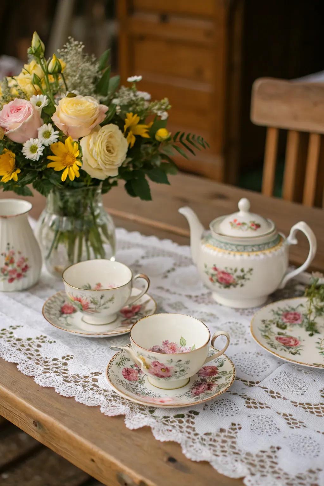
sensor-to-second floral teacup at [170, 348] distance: 4 feet.
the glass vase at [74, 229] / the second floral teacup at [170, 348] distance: 1 foot.
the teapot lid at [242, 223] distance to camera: 4 feet.
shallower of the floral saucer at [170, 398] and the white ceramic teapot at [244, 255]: The floral saucer.
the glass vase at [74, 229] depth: 4 feet.
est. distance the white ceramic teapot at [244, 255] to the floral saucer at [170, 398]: 1 foot.
